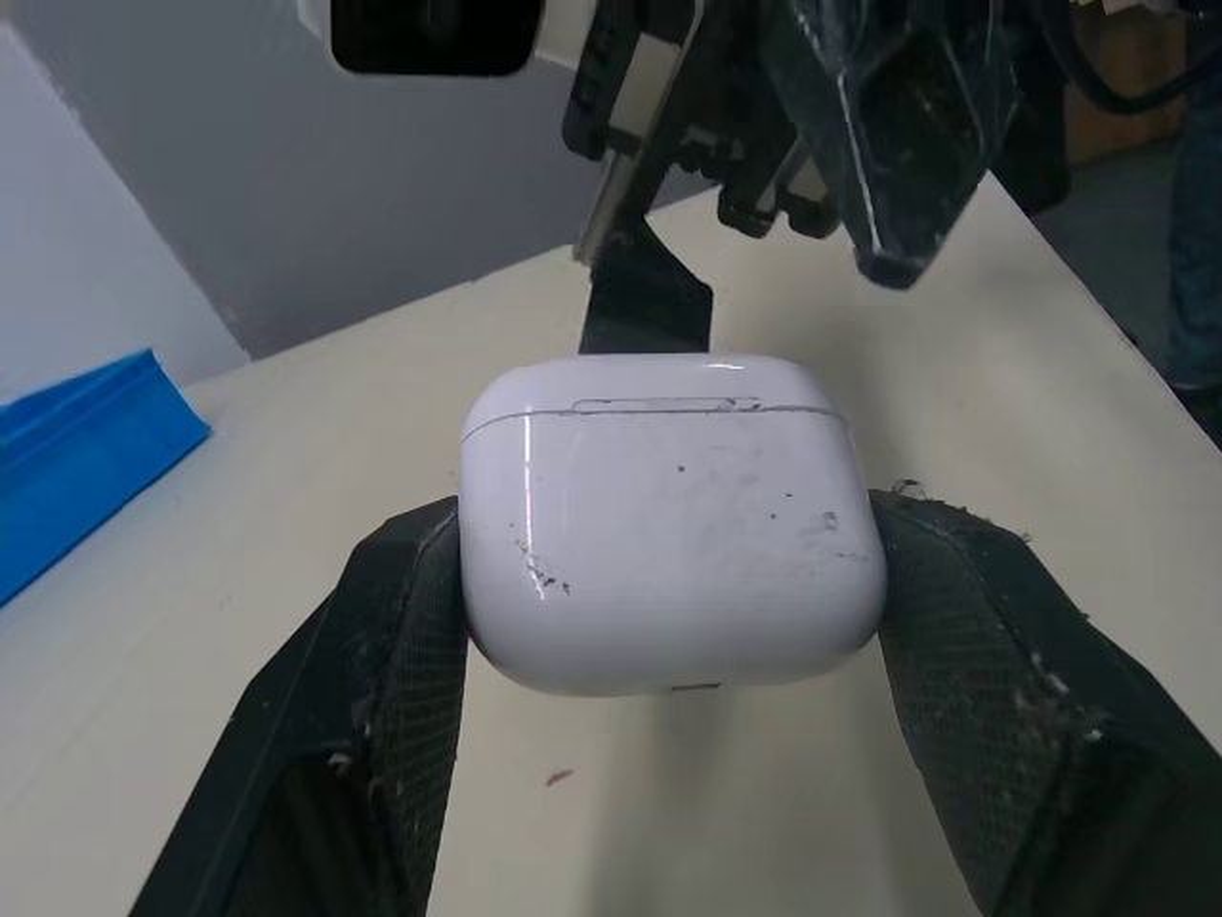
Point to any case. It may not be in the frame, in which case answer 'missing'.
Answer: (673, 516)
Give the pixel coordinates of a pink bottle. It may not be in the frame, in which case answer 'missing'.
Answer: missing
